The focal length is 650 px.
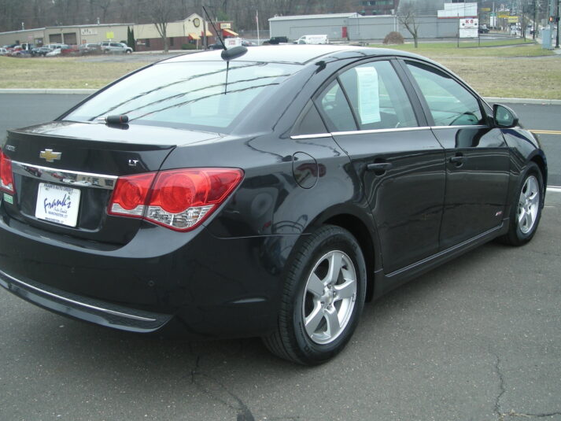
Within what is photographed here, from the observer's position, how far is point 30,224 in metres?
3.29

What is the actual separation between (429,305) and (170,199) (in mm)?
2195

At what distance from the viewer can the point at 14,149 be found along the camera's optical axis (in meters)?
3.39

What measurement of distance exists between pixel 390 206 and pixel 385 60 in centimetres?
105

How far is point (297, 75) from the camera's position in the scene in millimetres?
3607

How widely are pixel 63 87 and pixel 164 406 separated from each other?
19.6m

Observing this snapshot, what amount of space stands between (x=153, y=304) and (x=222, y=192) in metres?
0.58

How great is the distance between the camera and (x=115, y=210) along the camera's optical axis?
2.91 meters

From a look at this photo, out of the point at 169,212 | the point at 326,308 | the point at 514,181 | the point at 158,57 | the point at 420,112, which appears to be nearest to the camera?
the point at 169,212

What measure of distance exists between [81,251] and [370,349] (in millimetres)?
1694

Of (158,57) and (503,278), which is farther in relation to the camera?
(158,57)

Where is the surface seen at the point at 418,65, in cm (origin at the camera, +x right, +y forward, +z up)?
(95, 452, 100)

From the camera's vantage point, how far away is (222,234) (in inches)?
114

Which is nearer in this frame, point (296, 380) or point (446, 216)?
point (296, 380)

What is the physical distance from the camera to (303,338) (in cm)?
329

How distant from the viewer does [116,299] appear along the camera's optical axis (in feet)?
9.58

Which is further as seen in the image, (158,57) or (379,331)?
(158,57)

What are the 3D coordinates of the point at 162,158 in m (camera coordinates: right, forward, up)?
(-0.53, 2.89, 0.23)

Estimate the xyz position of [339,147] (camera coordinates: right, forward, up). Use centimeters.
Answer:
(32, 351, 34)

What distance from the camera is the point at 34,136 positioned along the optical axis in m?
3.29

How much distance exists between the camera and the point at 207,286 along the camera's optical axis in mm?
2895

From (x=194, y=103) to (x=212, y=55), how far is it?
75cm

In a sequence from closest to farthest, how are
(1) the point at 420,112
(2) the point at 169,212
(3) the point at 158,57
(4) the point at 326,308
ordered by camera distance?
(2) the point at 169,212, (4) the point at 326,308, (1) the point at 420,112, (3) the point at 158,57
